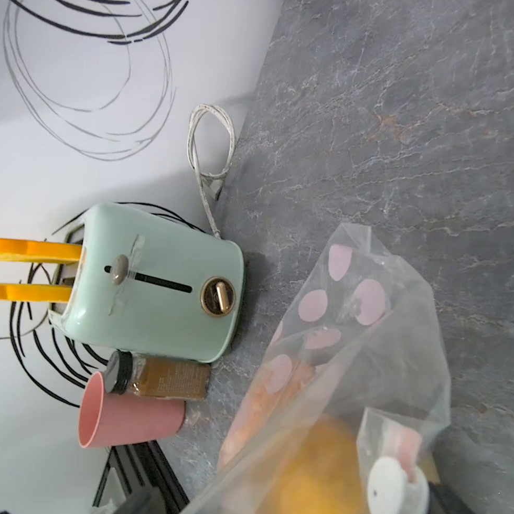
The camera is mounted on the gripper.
**Does a leftward nudge carry the pink cup seen at (x=125, y=420) away from the centre or toward the centre of the image?**
Away from the centre

**Suppose a gust pushed the pink cup seen at (x=125, y=420) rightward in the camera's view. Would that bring it nearer to the white slider seen at (x=389, y=492) side to side?**
Yes

**Suppose the pink cup seen at (x=125, y=420) were placed in the white slider seen at (x=389, y=492)'s spot. Would it appear larger in the camera image than it does now?**
Yes

**If the white slider seen at (x=389, y=492) were put where the pink cup seen at (x=125, y=420) is and the pink cup seen at (x=125, y=420) where the white slider seen at (x=389, y=492) is, would the pink cup seen at (x=125, y=420) be moving toward the camera?**
Yes

**If the camera were pointing due south, would the brown jar seen at (x=162, y=377) be east or west of the white slider seen at (x=389, y=492)?**
East

